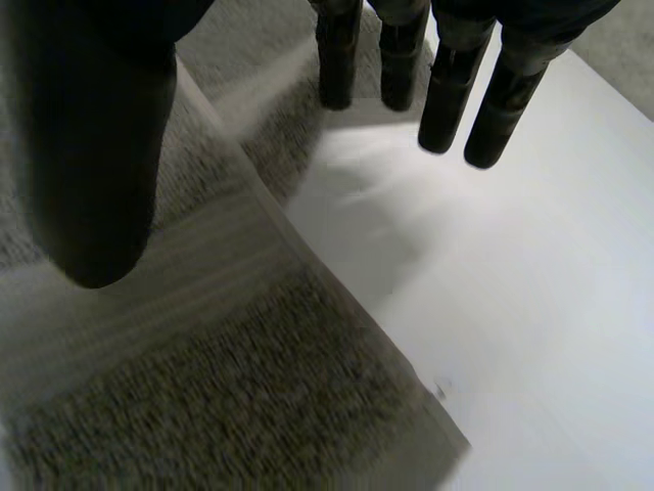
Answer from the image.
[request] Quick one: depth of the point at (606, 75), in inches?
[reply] about 22.0 in
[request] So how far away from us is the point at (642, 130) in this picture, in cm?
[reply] about 50.1 cm
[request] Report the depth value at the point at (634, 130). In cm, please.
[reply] about 48.8 cm
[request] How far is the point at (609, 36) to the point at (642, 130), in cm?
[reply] about 14.6 cm
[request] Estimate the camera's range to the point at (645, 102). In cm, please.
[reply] about 54.0 cm
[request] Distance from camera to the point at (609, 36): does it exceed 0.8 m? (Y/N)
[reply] N
